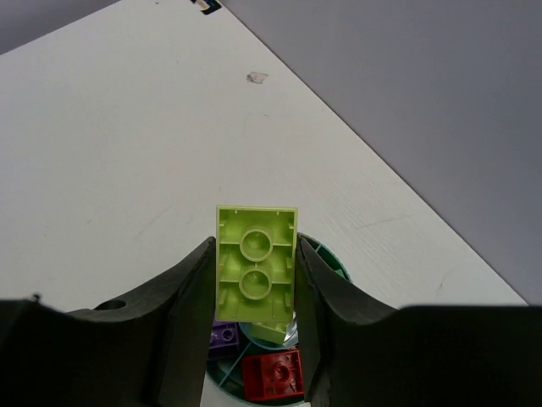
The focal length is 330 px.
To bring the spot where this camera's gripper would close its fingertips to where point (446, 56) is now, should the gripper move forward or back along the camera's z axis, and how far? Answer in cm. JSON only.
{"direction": "forward", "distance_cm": 14.8}

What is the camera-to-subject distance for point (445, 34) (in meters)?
0.29

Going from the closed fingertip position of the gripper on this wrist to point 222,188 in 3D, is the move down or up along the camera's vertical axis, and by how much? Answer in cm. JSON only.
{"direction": "up", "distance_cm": 4.2}

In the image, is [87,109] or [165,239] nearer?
[165,239]

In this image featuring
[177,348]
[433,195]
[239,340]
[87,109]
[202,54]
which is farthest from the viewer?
[202,54]

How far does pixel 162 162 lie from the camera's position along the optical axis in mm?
440

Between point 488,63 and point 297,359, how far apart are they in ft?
0.94

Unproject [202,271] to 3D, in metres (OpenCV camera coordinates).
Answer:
(-0.022, 0.020, 0.106)

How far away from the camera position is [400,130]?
39.8 centimetres

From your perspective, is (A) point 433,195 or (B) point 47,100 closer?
(A) point 433,195

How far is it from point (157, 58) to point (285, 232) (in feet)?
1.57

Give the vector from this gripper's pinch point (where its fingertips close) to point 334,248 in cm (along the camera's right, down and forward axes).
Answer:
(8.4, 3.3, 25.5)

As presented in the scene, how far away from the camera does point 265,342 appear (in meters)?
0.25

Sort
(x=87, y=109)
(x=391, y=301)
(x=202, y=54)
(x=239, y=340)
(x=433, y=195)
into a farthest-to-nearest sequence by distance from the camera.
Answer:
(x=202, y=54) → (x=87, y=109) → (x=433, y=195) → (x=391, y=301) → (x=239, y=340)

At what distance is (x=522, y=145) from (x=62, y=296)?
1.608ft

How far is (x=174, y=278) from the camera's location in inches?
3.78

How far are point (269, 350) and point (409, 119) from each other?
29.1cm

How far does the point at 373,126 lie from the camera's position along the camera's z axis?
0.43 m

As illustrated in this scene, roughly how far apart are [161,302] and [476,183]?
14.66 inches

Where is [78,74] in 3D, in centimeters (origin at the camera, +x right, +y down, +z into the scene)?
(-28.8, -20.0, 49.0)

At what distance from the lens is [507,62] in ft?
0.85

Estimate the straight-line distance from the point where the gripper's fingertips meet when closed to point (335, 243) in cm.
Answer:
27.3

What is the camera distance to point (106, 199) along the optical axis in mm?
418

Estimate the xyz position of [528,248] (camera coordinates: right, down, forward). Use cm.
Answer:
(27.1, 4.2, 34.5)

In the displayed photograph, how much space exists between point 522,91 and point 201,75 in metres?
0.40

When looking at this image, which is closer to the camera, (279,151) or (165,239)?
(165,239)

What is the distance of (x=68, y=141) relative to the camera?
447mm
